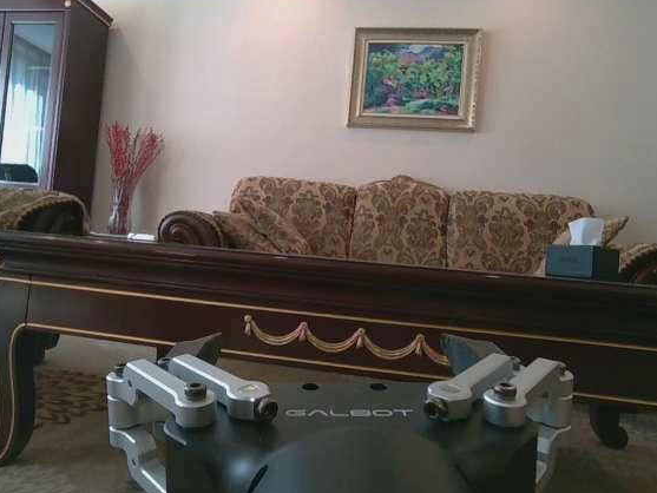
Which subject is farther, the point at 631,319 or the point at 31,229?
the point at 31,229

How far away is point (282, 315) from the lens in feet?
2.924

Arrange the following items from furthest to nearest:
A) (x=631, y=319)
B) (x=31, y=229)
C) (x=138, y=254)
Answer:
(x=31, y=229) → (x=138, y=254) → (x=631, y=319)

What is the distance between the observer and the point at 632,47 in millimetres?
2765

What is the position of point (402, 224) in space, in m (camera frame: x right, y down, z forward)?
(0.415, -0.123, 2.612)

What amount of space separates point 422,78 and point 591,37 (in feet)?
3.342

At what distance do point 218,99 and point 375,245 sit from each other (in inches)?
59.61

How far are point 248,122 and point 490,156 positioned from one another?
1.575m

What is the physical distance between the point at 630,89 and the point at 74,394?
323.1 cm

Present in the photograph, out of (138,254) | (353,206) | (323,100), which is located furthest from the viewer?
(323,100)

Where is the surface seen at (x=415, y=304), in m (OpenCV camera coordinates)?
(0.159, 0.107, 0.853)

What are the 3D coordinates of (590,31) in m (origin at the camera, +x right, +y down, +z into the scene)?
(1.584, -1.304, 2.801)

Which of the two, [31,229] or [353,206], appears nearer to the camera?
[31,229]

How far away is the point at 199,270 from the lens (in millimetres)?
902

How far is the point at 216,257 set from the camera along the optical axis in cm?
87.9

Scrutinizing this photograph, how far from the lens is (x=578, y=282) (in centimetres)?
79.6

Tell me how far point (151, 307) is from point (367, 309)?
17.17 inches

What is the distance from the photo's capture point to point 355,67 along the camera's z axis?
117.51 inches

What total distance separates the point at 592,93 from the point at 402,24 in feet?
4.042

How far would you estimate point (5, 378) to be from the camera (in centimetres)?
97.5

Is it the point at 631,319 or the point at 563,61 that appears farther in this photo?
the point at 563,61

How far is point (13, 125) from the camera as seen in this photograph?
9.568ft

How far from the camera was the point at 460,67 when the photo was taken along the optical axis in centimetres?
289.2
